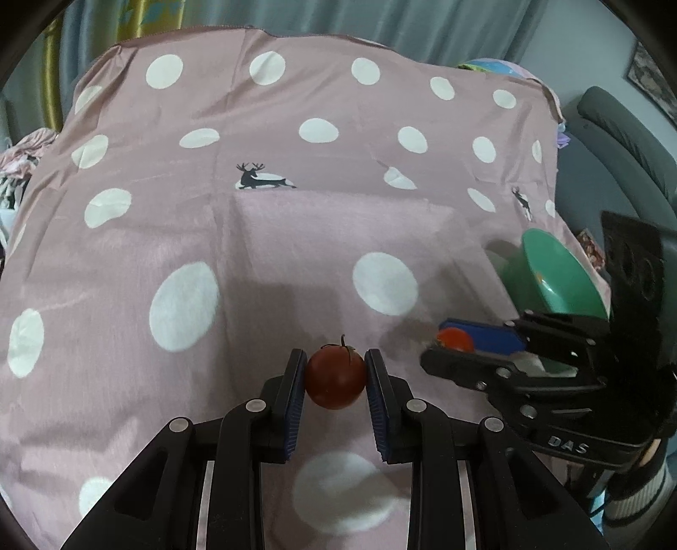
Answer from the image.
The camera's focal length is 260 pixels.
To centre the green bowl @ (544, 277) in a zoomed-in view, which direction should the view window pan, right or left?

Right

If this photo were printed on thin paper and viewed from the back against a light, which side would the green bowl @ (544, 277) be on, left or right?

Left

